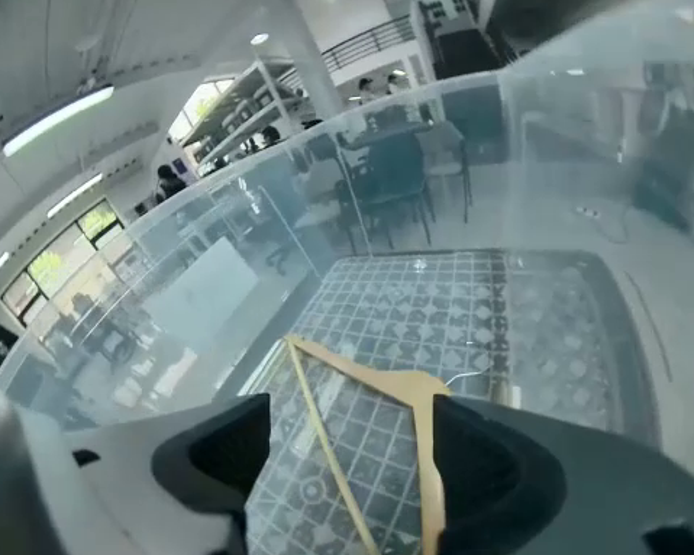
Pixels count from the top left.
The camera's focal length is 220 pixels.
Question: Check whether the distance from the camera to pixel (260, 115) exceeds 4 m. (yes/no)
Answer: no

Question: How far into the scene is pixel (177, 152), counting from the camera, in metres? Answer in a sentence.
Answer: Pixel (177, 152) sits about 4.52 m away.

Question: What's the distance from my viewpoint to pixel (207, 119), in metres? Answer in a sentence.
Answer: The depth is 2.10 m.

Question: the depth at pixel (168, 174), in metres? Tell me briefly.
Answer: About 2.10 m from the camera.

Question: Is pixel (231, 144) less than 1 m out from the lens? (yes/no)
Answer: no

Question: Pixel (168, 174) is how far from pixel (207, 119), in metres? Answer in a sentence.
Answer: The distance is about 0.81 m.

Question: Estimate the true distance between pixel (177, 152) and pixel (231, 144). Give it in metres. Tell me briefly.
Answer: approx 4.01 m

